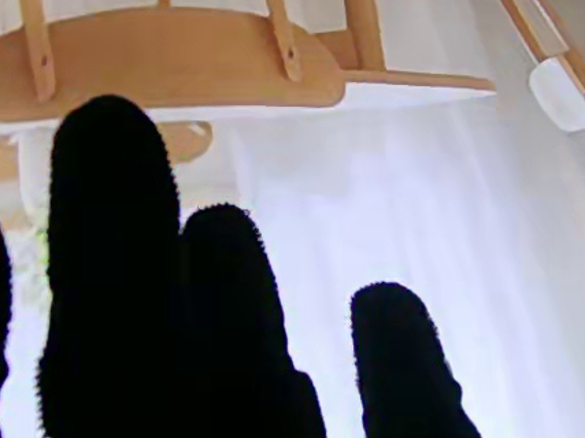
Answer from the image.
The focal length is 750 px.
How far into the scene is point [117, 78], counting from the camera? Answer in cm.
34.4 cm

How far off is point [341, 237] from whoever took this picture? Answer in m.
0.347 m

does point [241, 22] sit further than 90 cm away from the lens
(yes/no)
no

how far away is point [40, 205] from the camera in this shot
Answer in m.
0.318 m

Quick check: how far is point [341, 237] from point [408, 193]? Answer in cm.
4.5 cm

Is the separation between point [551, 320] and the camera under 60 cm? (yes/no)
yes

